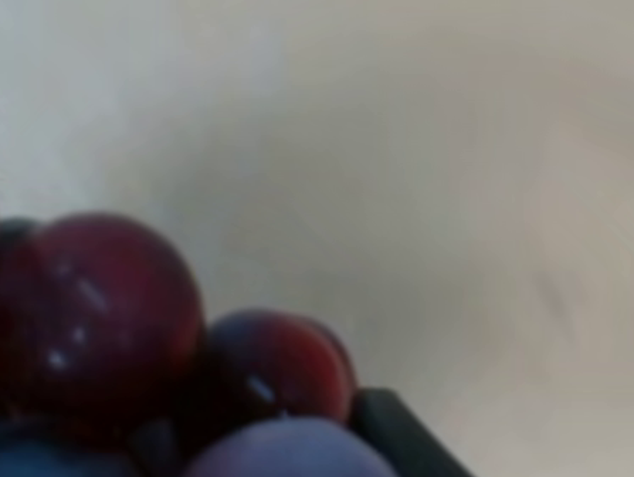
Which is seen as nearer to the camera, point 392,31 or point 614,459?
point 614,459

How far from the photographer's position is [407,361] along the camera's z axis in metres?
0.320

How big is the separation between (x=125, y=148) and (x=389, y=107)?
116mm

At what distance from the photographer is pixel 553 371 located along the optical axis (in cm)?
31.0

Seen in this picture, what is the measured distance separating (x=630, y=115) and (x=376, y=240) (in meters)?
0.111

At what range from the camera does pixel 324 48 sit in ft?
1.294

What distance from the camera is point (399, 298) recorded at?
0.331m

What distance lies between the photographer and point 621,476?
0.293 m

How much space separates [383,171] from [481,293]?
67 mm

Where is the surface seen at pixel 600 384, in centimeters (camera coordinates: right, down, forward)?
(9.9, 5.1, 30.7)

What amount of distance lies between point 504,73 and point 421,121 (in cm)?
4.0

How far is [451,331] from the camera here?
0.322m

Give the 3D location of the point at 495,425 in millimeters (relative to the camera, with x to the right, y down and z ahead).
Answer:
(62, 65, 305)

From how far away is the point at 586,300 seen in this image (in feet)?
1.049

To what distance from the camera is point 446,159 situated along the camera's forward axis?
35.7 cm

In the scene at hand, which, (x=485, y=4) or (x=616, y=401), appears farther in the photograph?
(x=485, y=4)

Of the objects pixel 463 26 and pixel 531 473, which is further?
pixel 463 26

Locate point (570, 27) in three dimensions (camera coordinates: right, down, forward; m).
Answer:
(0.106, -0.088, 0.372)

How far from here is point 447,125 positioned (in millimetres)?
366

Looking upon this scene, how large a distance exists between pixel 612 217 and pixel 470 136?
65 millimetres
